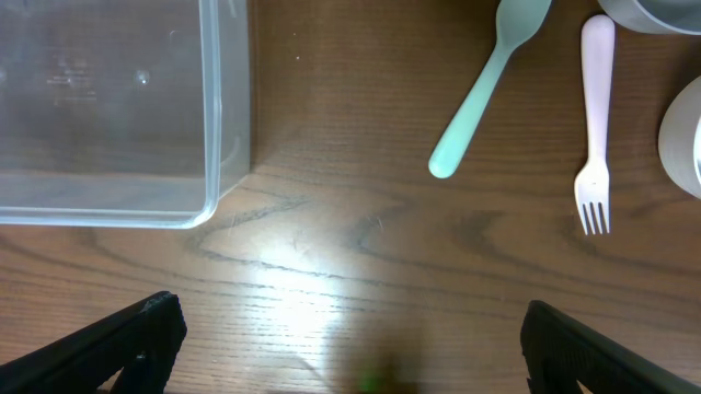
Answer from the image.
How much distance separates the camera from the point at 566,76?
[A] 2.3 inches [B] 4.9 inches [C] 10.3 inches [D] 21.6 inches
C
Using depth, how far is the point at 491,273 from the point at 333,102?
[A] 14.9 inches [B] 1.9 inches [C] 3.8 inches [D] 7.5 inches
D
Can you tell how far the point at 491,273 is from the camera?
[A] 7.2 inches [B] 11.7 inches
B
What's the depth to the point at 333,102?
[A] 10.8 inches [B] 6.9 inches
A
